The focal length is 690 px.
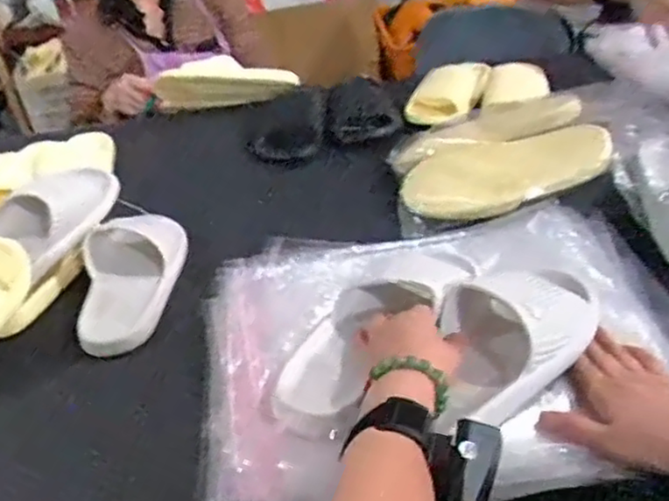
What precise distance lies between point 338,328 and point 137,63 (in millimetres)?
953

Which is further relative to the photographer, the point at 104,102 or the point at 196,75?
the point at 104,102

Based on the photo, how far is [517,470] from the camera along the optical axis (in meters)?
0.547

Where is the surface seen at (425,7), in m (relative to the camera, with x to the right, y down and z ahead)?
(0.338, -0.907, 2.585)

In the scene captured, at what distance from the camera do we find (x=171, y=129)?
1.376 metres

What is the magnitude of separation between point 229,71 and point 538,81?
1.750 ft

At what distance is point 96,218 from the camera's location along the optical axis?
2.777 ft

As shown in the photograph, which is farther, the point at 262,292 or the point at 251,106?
the point at 251,106

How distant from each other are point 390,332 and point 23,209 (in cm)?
51.0

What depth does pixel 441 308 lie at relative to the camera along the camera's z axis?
62.5 cm

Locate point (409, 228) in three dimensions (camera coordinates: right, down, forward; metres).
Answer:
(0.091, -0.027, 0.844)

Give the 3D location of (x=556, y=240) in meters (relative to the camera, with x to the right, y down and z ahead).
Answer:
(0.237, -0.011, 0.740)

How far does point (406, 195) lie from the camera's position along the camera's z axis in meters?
0.888

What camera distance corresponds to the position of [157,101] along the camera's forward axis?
4.365ft

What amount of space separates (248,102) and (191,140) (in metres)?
0.167

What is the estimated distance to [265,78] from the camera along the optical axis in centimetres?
123.2

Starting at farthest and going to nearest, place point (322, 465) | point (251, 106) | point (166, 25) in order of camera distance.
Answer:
point (166, 25)
point (251, 106)
point (322, 465)

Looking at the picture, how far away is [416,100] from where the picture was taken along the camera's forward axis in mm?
1160

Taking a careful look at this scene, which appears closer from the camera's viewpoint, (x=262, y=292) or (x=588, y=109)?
(x=262, y=292)

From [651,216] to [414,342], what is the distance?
1.142 feet

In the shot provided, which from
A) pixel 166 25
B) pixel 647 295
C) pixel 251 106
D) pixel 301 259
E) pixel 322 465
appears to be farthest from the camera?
pixel 166 25

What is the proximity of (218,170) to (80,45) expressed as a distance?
0.420 metres

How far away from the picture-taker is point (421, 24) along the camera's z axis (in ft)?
8.465
